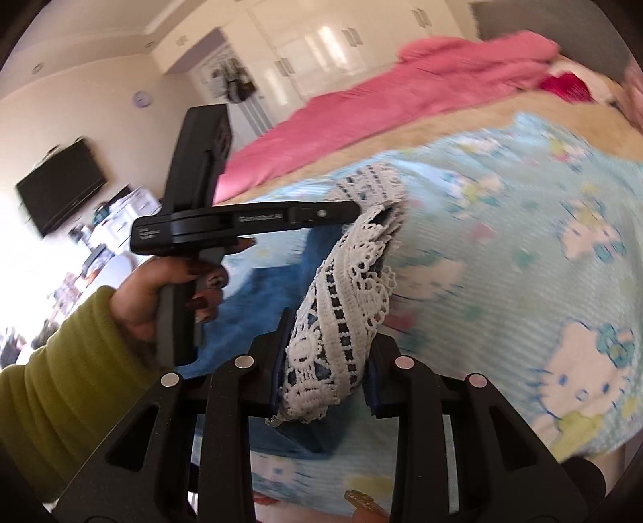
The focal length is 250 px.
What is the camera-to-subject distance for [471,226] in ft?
0.765

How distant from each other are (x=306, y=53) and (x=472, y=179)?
2627 mm

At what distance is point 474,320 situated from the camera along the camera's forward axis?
0.158 m

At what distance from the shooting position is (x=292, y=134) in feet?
2.538

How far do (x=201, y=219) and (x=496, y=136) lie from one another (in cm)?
50.6

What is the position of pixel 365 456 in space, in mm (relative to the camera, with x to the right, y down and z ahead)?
(30, 134, 125)

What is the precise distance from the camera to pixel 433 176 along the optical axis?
0.337 metres

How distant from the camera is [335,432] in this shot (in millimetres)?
146

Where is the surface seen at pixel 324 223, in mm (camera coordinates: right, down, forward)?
(3, -24, 178)

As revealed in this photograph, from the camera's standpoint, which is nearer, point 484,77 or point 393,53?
point 484,77

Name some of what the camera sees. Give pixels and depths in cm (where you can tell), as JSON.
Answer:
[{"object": "wall TV", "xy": [60, 189]}, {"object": "pants", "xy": [265, 289], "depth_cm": 30.9}]

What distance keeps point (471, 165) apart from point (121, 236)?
186.4cm

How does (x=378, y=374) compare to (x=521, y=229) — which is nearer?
(x=378, y=374)

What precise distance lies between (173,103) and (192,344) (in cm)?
335.3

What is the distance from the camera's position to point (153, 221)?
127mm

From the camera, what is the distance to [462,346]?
14.8 cm

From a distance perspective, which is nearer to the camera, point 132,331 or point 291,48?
point 132,331

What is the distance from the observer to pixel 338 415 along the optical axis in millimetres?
155
